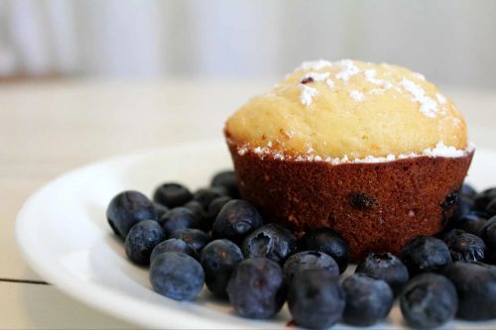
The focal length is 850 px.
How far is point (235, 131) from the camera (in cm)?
25.1
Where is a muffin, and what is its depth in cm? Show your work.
Location: (351, 153)
Edges: (226, 137), (468, 166)
Span in the image = sqrt((468 - 226)^2 + (166 - 137)^2) = 244 px
Physical span: about 6.8 cm
Distance from the camera = focal length * physical span / span in the image = 850 * 6.8 / 244 = 23.7 cm
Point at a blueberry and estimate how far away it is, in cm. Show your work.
Location: (257, 287)
Edges: (253, 317), (260, 258)
Span in the image = sqrt((260 - 253)^2 + (317 - 258)^2) = 59 px
Physical span: about 1.4 cm
Distance from the camera = focal length * physical span / span in the image = 850 * 1.4 / 59 = 20.2 cm
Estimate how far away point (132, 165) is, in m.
0.289
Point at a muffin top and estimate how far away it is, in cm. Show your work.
Location: (350, 115)
Edges: (227, 121), (459, 115)
Span in the image = sqrt((459 - 227)^2 + (121 - 115)^2) = 232 px
Physical span: about 6.4 cm
Distance from the camera = focal length * physical span / span in the image = 850 * 6.4 / 232 = 23.4 cm
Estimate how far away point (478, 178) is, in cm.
29.1
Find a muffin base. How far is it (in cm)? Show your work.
Location: (355, 196)
Edges: (240, 188), (456, 202)
Span in the image = sqrt((456 - 240)^2 + (202 - 188)^2) = 216 px
Physical span: about 6.0 cm
Distance from the camera = focal length * physical span / span in the image = 850 * 6.0 / 216 = 23.6 cm
